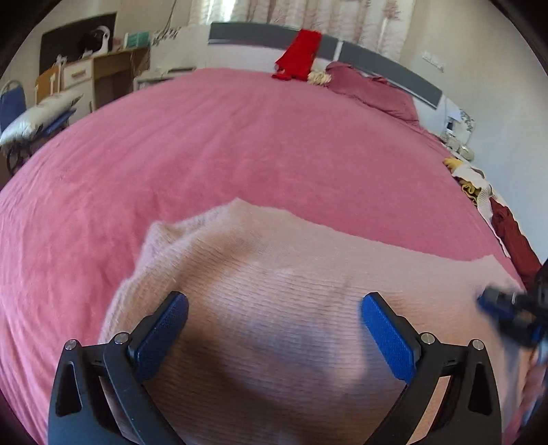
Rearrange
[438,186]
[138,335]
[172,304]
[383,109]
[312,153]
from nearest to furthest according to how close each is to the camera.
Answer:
1. [138,335]
2. [172,304]
3. [312,153]
4. [438,186]
5. [383,109]

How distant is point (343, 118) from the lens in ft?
1.396

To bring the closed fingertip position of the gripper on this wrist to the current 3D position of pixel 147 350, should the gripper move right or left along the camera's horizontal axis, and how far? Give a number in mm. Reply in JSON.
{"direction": "left", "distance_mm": 49}

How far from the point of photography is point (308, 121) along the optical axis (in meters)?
0.334

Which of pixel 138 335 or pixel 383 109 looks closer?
pixel 138 335

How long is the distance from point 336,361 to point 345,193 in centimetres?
14.5

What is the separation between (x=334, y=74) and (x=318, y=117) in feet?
3.406

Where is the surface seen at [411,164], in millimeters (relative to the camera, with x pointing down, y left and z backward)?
(-132, -264, -326)

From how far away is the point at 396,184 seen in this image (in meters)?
0.236

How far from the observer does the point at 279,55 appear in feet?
3.376

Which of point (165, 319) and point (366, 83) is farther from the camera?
point (366, 83)

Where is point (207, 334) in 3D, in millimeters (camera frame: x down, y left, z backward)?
(53, 35, -99)

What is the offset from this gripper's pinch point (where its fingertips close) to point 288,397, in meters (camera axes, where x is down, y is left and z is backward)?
(0.057, -0.009, 0.038)

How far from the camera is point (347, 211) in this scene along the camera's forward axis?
6.78 inches

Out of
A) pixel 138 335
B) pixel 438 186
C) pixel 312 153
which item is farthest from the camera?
pixel 438 186

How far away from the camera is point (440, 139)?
1.191 m

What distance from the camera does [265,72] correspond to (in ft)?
3.578

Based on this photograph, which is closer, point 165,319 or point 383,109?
point 165,319

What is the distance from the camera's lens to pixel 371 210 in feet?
0.590

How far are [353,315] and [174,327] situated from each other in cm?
9.9

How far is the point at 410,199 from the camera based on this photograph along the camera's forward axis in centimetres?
21.8

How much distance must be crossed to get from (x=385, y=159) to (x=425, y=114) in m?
1.601

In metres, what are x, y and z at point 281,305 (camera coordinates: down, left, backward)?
(0.040, -0.004, -0.112)

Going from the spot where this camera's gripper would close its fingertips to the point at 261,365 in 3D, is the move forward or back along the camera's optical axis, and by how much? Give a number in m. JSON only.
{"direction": "back", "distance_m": 0.034}

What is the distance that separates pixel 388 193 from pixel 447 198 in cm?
17.8

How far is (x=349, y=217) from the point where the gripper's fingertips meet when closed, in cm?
8.8

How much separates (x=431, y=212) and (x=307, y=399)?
0.251m
